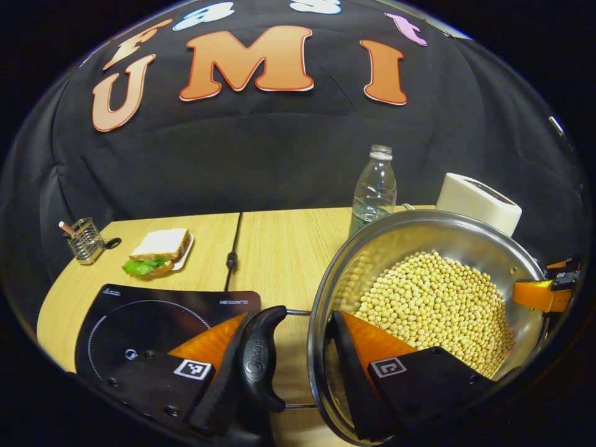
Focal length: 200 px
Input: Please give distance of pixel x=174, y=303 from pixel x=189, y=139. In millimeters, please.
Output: The real-world distance between pixel x=174, y=303 and pixel x=189, y=139 is approximately 498 millimeters.
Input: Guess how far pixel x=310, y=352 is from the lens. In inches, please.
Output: In this image, the depth of pixel x=310, y=352 is roughly 3.4 inches.
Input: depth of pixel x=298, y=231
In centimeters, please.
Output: The camera sees pixel x=298, y=231 at a depth of 46.8 centimeters.
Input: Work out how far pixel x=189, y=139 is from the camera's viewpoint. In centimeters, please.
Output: Looking through the camera, pixel x=189, y=139 is about 46.2 centimeters away.
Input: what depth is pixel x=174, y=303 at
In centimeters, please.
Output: The depth of pixel x=174, y=303 is 19.9 centimeters.
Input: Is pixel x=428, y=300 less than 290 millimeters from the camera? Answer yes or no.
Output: yes
